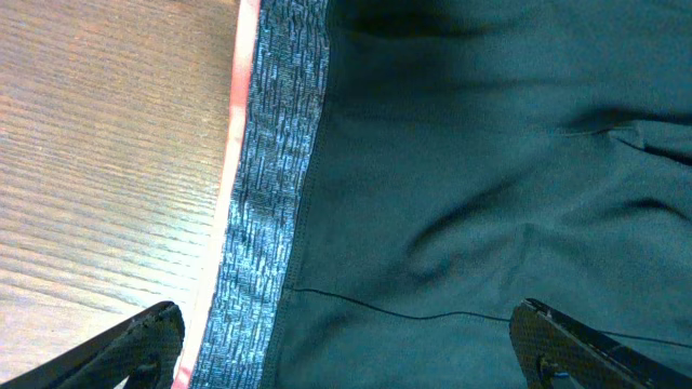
For the red strip at (245,31) to get to the black fabric at (498,183), it must be dragged across the image to the right.
The vertical direction in the image that takes the gripper away from the red strip at (245,31) is down.
In image terms, the vertical direction the black fabric at (498,183) must move to reach the red strip at (245,31) is up.
